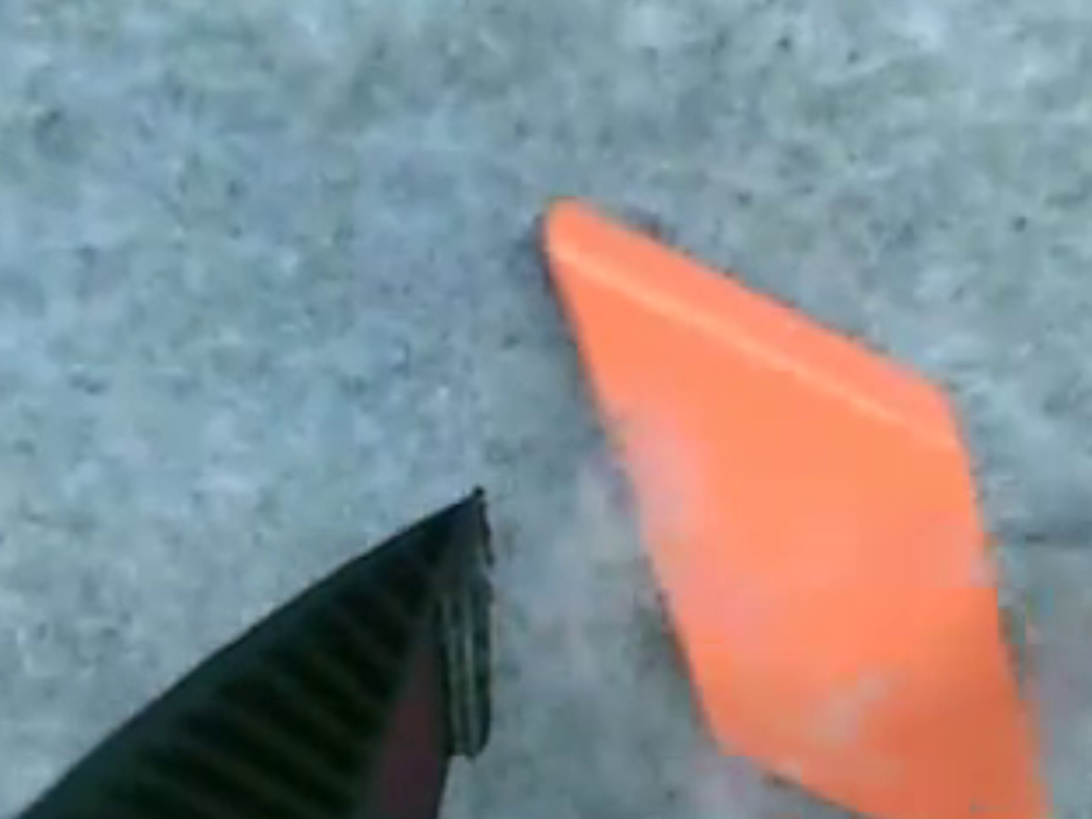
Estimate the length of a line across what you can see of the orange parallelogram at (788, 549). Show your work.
Actual size ≈ 2.6 cm
Edge pixels: (663, 593), (974, 486)
Apparent size = √((974 − 663)² + (593 − 486)²) = 329 px
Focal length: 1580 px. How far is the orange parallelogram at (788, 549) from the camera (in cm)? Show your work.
Depth = focal length × actual size / apparent size = 1580 × 2.6 / 329 = 12.5 cm
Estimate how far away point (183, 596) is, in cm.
13.5
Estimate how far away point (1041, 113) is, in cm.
11.5
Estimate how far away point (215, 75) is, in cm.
11.4
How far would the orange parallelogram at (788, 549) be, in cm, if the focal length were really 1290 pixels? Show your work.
Depth = focal length × actual size / apparent size = 1290 × 2.6 / 329 = 10.2 cm
